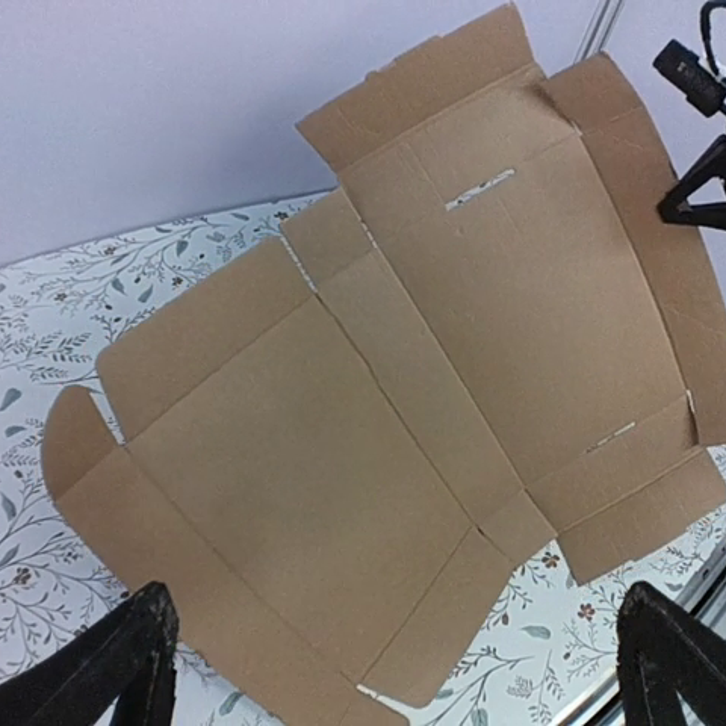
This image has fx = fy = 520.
how much do we shift the wrist sideways to center the fingers on the cardboard at (493, 371)
Answer in inches. Answer in JSON. Count right as positive. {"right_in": 3.2}
How far in the gripper's pointing direction does the cardboard at (493, 371) lie beyond the fingertips? Answer in inches. Answer in JSON. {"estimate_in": 12.6}
